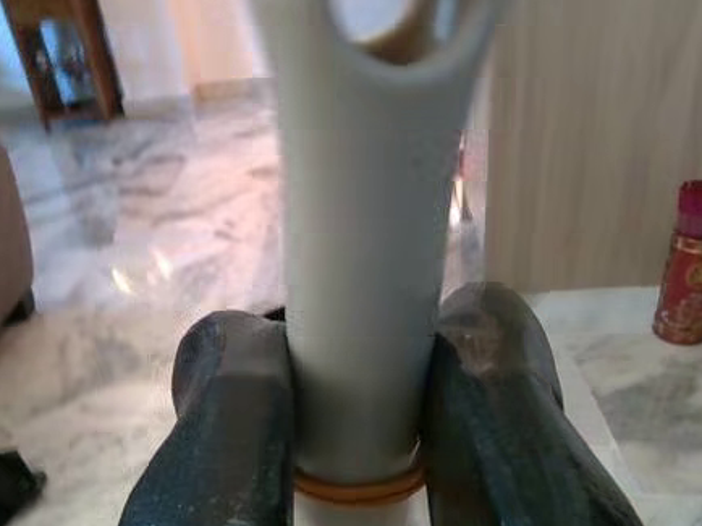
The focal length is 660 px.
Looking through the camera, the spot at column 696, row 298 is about 128cm away.
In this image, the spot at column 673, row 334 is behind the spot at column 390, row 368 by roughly 125cm.
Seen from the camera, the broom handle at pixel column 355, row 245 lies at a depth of 8cm.
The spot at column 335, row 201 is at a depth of 7cm.
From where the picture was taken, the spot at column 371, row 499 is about 9cm away.
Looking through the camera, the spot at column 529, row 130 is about 135cm away.
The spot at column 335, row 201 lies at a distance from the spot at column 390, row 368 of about 2cm.
